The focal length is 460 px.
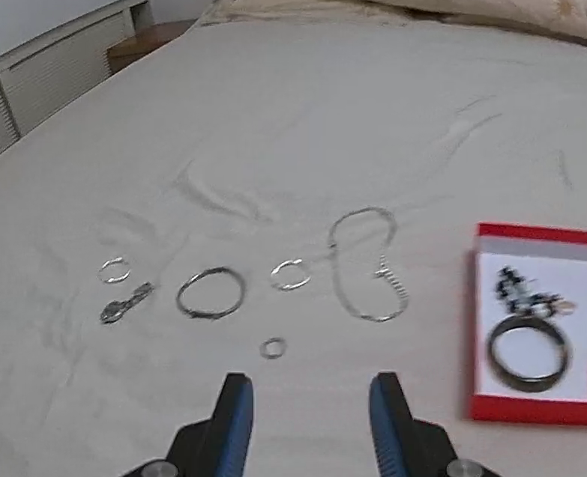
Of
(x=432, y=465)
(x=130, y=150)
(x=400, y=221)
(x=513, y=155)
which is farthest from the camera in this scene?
(x=130, y=150)

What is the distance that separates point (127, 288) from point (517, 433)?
16.00 inches

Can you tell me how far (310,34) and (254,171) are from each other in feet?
2.507

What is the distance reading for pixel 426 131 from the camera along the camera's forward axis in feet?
2.240

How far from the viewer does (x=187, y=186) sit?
2.066 ft

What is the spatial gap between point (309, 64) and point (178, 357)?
0.806 meters

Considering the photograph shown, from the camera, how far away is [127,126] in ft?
2.814

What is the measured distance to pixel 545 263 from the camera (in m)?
0.423

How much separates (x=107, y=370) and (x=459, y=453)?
313 millimetres

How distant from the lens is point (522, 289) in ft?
1.307

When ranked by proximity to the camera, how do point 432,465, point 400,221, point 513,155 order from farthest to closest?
point 513,155, point 400,221, point 432,465

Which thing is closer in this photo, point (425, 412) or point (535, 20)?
point (425, 412)

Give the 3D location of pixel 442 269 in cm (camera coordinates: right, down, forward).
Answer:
(14.9, 3.0, 44.4)

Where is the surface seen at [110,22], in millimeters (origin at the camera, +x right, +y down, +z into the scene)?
(-846, -1005, 1840)

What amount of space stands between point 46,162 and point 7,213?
6.86 inches

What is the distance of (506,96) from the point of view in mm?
781

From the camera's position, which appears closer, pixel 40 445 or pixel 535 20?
pixel 40 445

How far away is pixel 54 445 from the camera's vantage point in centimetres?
33.0

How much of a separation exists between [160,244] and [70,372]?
193mm

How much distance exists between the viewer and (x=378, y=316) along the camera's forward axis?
0.407 metres

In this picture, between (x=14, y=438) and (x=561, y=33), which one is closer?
(x=14, y=438)

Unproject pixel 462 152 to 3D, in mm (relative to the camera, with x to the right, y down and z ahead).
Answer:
(242, -127, 625)

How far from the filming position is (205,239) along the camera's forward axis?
529 millimetres
